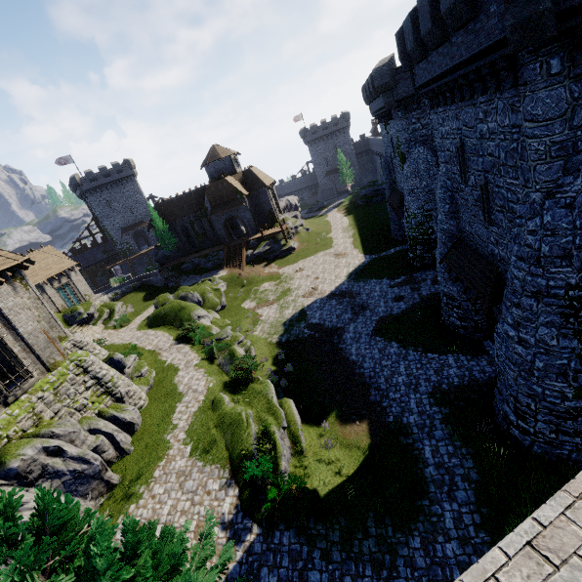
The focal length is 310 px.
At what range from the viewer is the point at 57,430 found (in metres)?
14.6

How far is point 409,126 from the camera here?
2599 centimetres

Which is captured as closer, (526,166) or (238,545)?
(526,166)

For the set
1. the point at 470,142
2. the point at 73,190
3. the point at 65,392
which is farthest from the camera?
the point at 73,190

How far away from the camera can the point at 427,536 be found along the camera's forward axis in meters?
11.4

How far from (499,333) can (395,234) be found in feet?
87.3

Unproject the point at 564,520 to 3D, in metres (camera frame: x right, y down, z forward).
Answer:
(2.10, 1.77, 2.44)

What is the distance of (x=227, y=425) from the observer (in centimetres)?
1600

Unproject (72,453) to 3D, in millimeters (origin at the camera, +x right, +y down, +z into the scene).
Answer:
(-9836, 7315, 14008)

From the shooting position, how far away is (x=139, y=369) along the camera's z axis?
22.5 m

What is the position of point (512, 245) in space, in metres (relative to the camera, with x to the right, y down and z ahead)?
(7.91, -1.63, 11.26)

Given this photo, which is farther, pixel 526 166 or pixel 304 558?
pixel 304 558

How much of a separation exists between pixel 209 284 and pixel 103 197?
38.3m

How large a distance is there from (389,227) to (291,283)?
663 inches

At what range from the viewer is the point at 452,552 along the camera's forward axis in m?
10.8

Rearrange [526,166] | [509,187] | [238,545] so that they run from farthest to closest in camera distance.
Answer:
[238,545] → [509,187] → [526,166]

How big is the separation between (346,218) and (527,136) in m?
46.4

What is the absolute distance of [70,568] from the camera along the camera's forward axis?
5.80 metres

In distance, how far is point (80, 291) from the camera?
131ft

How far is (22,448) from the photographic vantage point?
42.9 feet

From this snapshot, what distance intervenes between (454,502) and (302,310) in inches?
752

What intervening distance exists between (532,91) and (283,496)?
15.6 meters

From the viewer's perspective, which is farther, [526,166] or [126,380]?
[126,380]
